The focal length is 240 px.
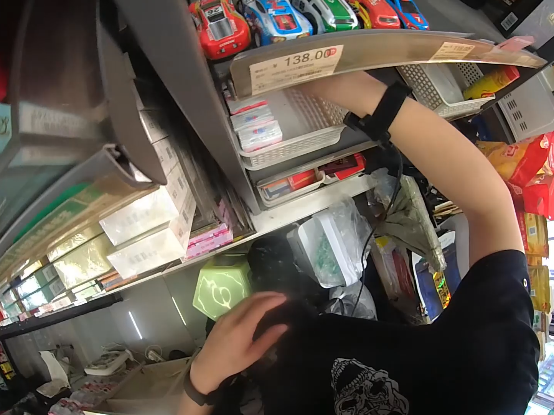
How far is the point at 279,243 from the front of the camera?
3.785ft

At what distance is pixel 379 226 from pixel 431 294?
0.957ft

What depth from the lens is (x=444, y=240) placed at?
1.923 ft

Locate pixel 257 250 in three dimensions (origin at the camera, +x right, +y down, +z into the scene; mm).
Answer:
(-99, 215, 1158)

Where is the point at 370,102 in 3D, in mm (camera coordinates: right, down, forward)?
(93, -106, 208)

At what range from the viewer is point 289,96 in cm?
37.3

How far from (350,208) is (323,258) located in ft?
0.53

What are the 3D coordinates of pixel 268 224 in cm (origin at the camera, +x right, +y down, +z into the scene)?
(-2.4, 4.7, 65.6)

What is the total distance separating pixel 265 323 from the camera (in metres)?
1.32

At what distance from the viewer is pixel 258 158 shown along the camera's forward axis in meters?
0.32

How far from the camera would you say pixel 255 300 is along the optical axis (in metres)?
0.28

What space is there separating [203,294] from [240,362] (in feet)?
2.48

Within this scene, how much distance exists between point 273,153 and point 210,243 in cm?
15.4

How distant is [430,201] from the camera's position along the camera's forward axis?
48.5cm

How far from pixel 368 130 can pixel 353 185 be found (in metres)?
0.46

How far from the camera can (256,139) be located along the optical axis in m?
0.28

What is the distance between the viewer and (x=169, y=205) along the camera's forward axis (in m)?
0.12

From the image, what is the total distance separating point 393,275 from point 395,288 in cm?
7.2
